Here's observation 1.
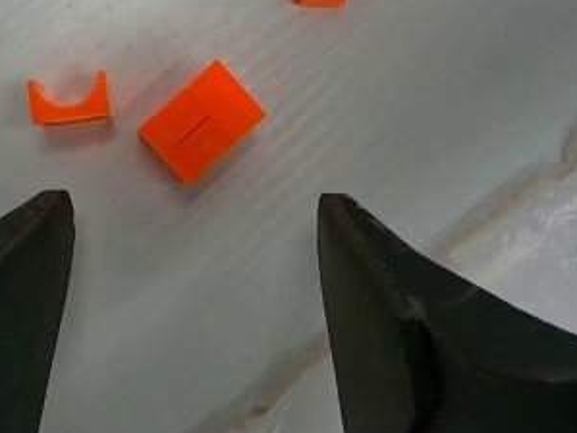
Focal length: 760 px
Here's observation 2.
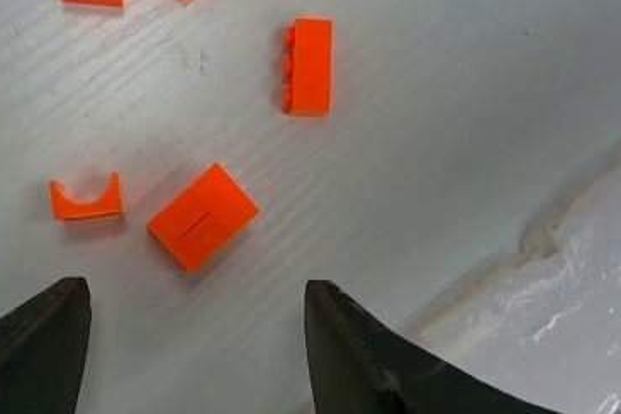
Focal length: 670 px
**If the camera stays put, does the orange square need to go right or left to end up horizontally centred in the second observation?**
right

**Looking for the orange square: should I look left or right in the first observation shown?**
left

